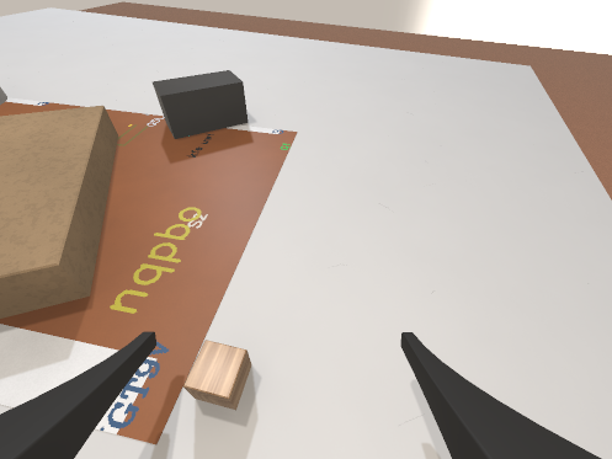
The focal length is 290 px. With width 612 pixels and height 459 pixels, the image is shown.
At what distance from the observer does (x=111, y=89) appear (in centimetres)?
34.2

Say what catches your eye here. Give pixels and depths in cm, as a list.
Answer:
- block [202, 102]: 25.6 cm
- cube [219, 374]: 10.8 cm

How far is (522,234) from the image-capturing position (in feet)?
0.623

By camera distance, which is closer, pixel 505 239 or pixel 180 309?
pixel 180 309

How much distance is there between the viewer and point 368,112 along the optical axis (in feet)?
1.032

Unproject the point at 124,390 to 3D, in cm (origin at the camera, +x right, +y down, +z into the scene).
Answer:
(-7.6, 6.8, 12.0)

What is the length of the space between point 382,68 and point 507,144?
228 millimetres

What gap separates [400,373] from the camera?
0.127m

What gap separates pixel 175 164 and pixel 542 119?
1.244 ft

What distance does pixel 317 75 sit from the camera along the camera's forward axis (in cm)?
39.1

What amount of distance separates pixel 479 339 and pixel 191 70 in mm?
442

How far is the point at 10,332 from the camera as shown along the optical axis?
136 mm

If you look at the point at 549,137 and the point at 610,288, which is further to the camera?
the point at 549,137

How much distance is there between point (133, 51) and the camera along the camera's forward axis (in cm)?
44.7

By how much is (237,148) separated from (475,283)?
0.211m

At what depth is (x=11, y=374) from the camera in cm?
12.3

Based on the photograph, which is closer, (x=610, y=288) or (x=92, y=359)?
(x=92, y=359)

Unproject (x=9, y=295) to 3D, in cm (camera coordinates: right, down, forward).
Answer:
(-13.8, 3.1, 13.2)
